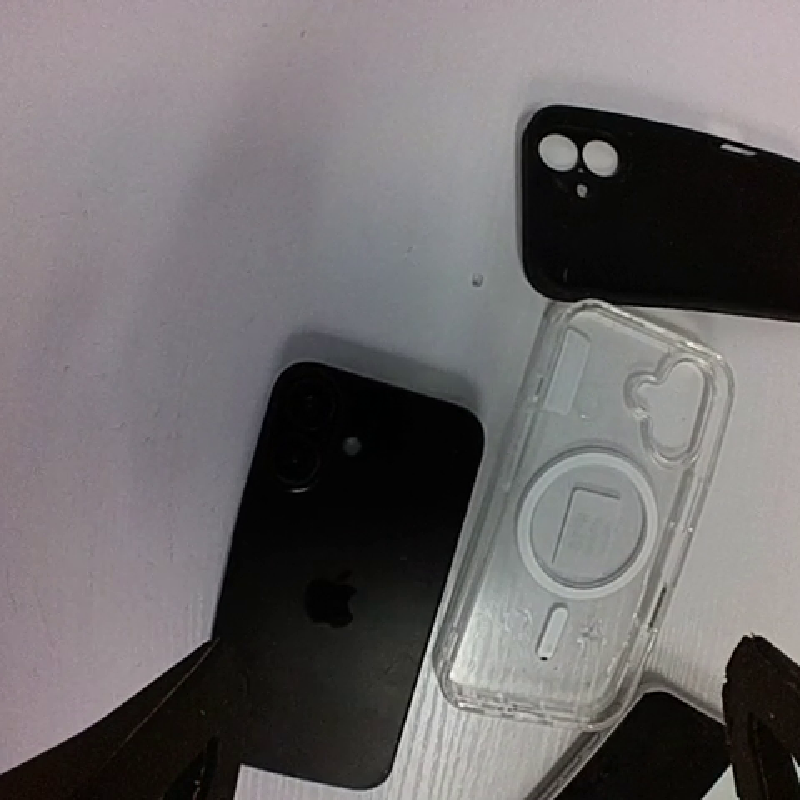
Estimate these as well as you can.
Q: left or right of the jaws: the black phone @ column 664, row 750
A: To center on the black phone @ column 664, row 750, the arm must translate right.
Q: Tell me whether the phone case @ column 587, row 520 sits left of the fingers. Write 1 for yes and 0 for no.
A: 0
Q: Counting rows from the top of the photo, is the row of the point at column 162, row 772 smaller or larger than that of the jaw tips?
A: The row number is larger for the point at column 162, row 772.
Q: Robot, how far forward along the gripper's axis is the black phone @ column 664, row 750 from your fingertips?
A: Projected onto the approach axis, the distance from the fingertips to the black phone @ column 664, row 750 comes to 51 millimetres.
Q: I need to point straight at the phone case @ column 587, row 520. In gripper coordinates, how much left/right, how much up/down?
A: To center the phone case @ column 587, row 520 on the tool axis, the gripper moves 38 millimetres right and 41 millimetres down.
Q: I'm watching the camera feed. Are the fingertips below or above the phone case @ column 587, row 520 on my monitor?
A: In the shot, the fingertips are below the phone case @ column 587, row 520.
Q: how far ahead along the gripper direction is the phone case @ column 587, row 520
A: The fingertips would draw level with the phone case @ column 587, row 520 after a forward move of 100 millimetres.
